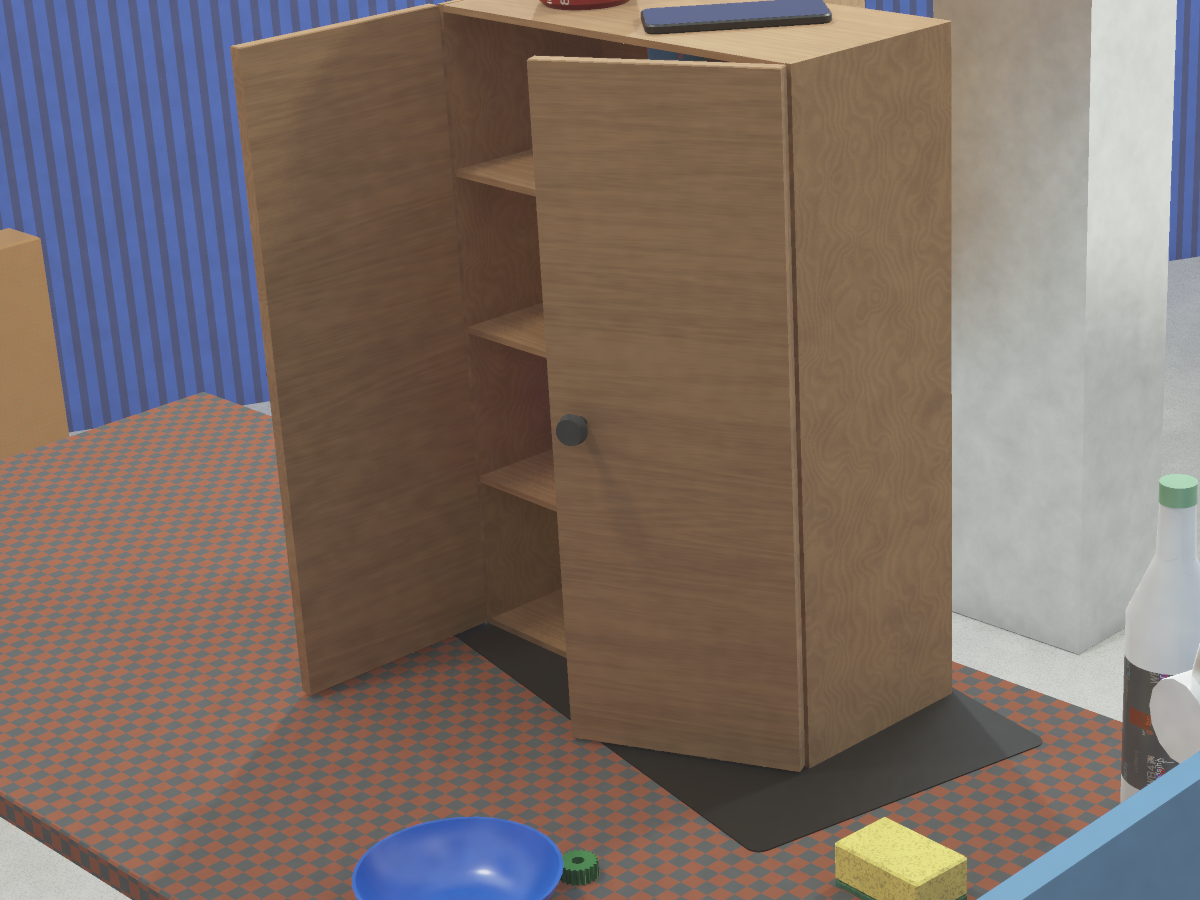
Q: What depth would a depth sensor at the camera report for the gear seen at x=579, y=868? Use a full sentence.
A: The camera is separated from the gear seen at x=579, y=868 by 6.4 ft.
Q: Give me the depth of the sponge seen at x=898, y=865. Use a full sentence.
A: Along the camera's viewing axis, the sponge seen at x=898, y=865 is 6.1 ft out.
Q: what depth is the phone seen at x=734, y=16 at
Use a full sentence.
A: The z-distance from the camera to the phone seen at x=734, y=16 is 6.6 ft.
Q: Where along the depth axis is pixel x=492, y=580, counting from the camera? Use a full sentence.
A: Along the camera's viewing axis, pixel x=492, y=580 is 7.8 ft out.
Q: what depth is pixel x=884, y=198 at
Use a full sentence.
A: From the look of it, pixel x=884, y=198 is 6.5 ft from the camera.
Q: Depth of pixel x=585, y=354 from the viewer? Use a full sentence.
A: The distance from the camera to pixel x=585, y=354 comes out to 6.6 ft.
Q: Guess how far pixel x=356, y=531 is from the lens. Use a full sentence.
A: The distance from the camera to pixel x=356, y=531 is 7.4 ft.
